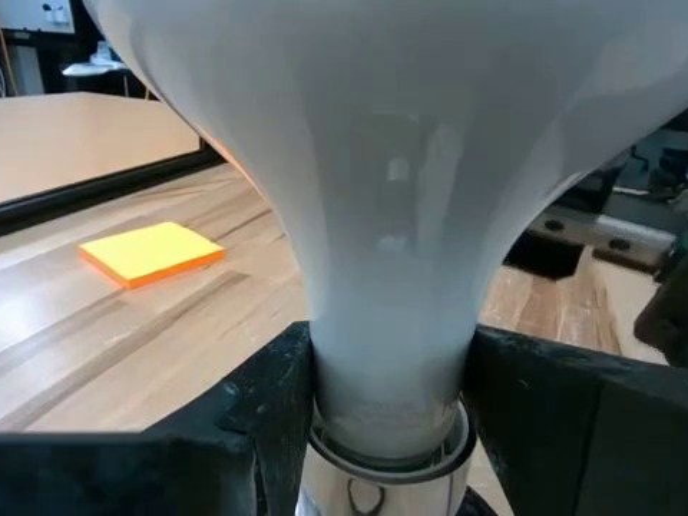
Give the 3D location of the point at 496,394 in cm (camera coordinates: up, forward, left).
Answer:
(-2.5, 8.7, -2.8)

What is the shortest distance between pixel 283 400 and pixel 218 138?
0.042 metres

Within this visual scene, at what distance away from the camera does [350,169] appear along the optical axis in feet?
0.202

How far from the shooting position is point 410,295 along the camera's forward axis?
0.075 m

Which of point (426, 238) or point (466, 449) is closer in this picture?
point (426, 238)

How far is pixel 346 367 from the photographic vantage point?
8.6 centimetres

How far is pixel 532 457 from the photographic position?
0.075 metres

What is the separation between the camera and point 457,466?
9.6 centimetres

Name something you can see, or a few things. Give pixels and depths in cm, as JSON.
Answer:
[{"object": "lightbulb", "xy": [399, 215], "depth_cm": 6.5}]

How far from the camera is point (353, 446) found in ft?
0.303

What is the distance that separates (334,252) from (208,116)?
2.7cm

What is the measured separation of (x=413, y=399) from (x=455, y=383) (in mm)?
10

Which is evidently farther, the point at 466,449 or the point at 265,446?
the point at 466,449

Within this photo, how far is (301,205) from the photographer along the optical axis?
0.069 m

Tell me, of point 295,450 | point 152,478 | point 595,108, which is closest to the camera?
point 152,478

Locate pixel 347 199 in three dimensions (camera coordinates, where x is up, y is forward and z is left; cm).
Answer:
(0.8, 6.5, 0.0)

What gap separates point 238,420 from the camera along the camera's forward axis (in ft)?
0.198

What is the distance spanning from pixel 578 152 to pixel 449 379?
47mm
